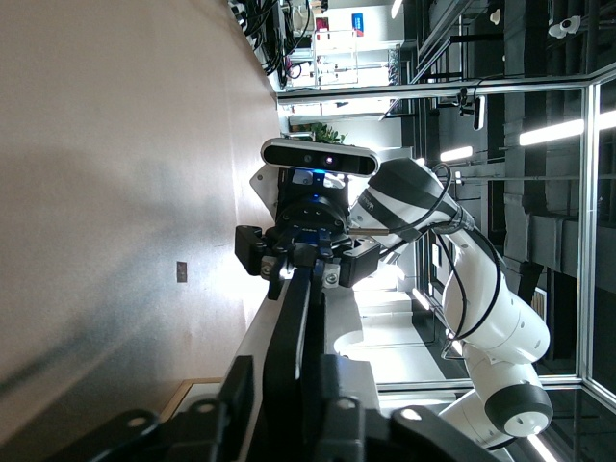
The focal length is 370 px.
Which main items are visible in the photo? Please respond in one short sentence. A white robot arm, a camera, black gripper parts, metal framing and ceiling lights are visible.
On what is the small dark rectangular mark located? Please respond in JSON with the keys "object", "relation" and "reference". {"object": "small dark rectangular mark", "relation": "on", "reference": "broad brownish surface"}
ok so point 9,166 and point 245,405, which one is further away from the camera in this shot Point 9,166
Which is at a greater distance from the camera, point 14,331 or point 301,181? Point 301,181
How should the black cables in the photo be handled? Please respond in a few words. Gently, without pulling or sharply bending them.
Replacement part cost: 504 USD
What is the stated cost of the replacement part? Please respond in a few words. 504 USD
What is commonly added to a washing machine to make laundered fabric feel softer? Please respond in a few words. Fabric softener
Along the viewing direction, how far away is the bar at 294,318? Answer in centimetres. 17.1 cm
